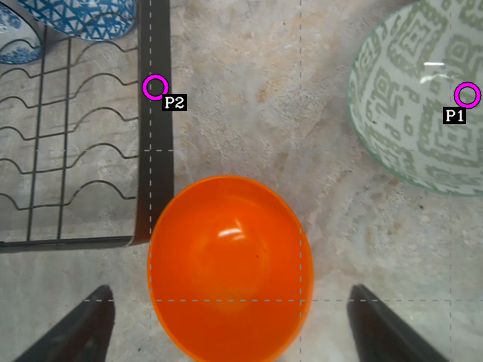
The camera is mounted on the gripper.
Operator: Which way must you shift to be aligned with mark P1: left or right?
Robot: Right
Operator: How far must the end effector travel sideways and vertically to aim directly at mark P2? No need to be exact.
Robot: 6cm to the left; 4cm up
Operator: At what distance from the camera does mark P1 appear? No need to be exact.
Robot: Roughly 18cm
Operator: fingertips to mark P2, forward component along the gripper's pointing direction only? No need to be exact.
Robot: Roughly 15cm
